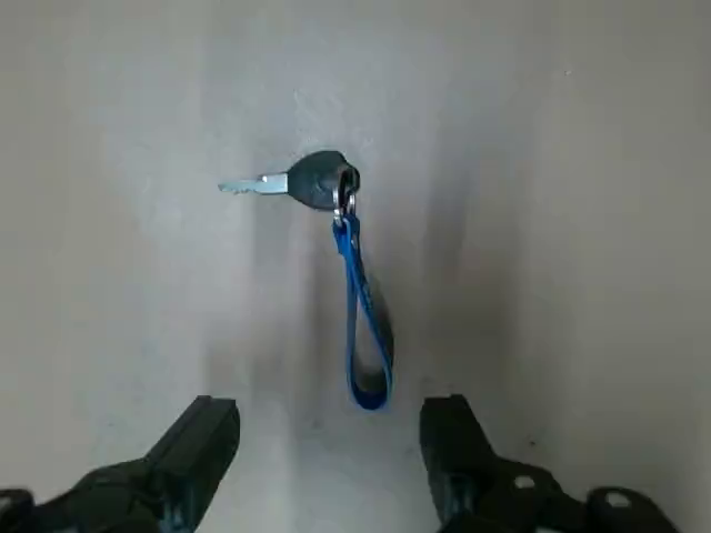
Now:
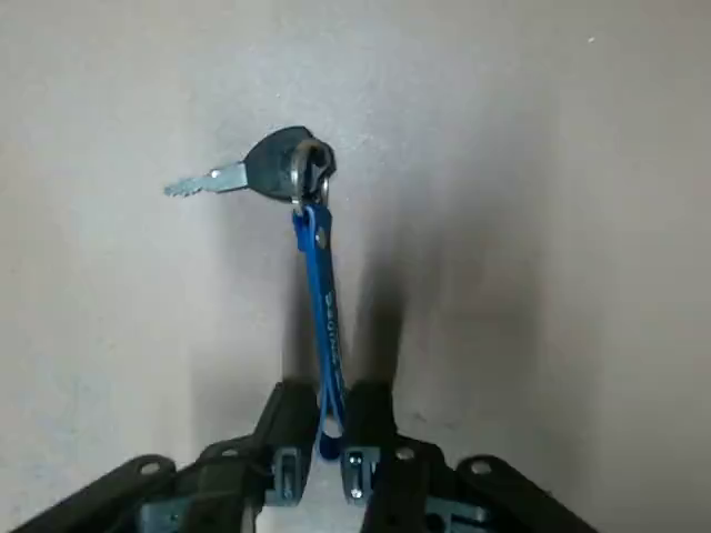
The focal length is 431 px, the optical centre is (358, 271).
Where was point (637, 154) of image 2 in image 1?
[602, 169]
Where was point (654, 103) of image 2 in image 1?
[617, 128]
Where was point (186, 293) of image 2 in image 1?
[222, 277]
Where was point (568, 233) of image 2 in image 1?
[544, 234]
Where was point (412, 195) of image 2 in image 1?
[415, 199]
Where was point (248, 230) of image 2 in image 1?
[277, 225]
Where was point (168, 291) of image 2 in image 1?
[207, 275]
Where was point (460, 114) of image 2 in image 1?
[456, 133]
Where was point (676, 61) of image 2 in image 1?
[634, 94]
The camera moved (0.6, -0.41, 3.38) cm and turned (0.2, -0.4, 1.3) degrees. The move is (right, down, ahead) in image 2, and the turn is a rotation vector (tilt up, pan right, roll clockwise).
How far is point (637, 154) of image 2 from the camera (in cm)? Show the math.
Match in image 1: (602, 169)
Lens distortion: small
Without the rotation = (602, 169) rotated by (-0.2, 0.4, -1.3) degrees = (603, 165)
Disparity in x = 603 − 637 = -34 px
Pixels from centre = 603 − 358 = 245 px
Depth = (focal length × move right − pixels from centre × move ahead) / disparity = (431 × 0.6 − 245 × 3.38) / (-34) = (258.6 − 828.1) / (-34) = -569.5 / (-34) = 16.8 cm
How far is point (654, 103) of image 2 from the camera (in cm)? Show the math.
Match in image 1: (617, 128)
Lens distortion: small
Without the rotation = (617, 128) rotated by (-0.2, 0.4, -1.3) degrees = (617, 123)
Disparity in x = 617 − 654 = -37 px
Pixels from centre = 617 − 358 = 259 px
Depth = (focal length × move right − pixels from centre × move ahead) / disparity = (431 × 0.6 − 259 × 3.38) / (-37) = (258.6 − 875.42) / (-37) = -616.82 / (-37) = 16.7 cm
